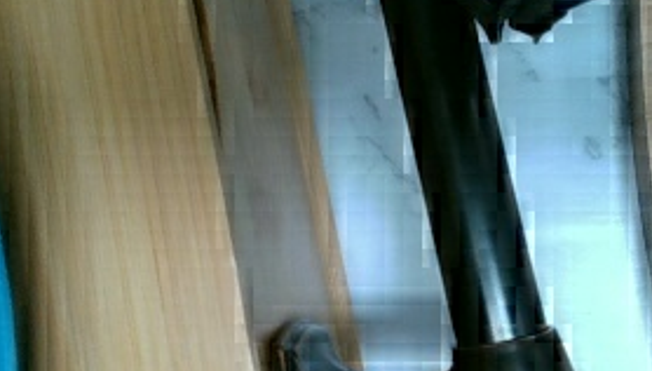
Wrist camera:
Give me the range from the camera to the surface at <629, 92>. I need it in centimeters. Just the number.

21.9

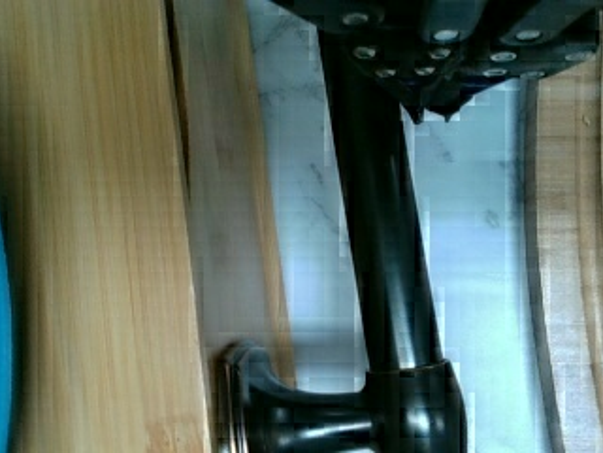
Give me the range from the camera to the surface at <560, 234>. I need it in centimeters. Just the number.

21.6

